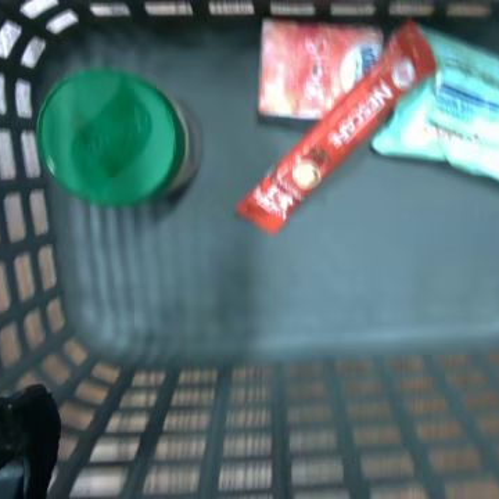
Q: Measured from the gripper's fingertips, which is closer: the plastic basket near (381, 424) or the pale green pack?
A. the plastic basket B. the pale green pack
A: A
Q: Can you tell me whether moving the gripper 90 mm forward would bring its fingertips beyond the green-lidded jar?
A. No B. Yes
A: A
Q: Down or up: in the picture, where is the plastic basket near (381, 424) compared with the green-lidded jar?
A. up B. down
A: B
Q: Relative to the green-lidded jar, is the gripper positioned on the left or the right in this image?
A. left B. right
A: B
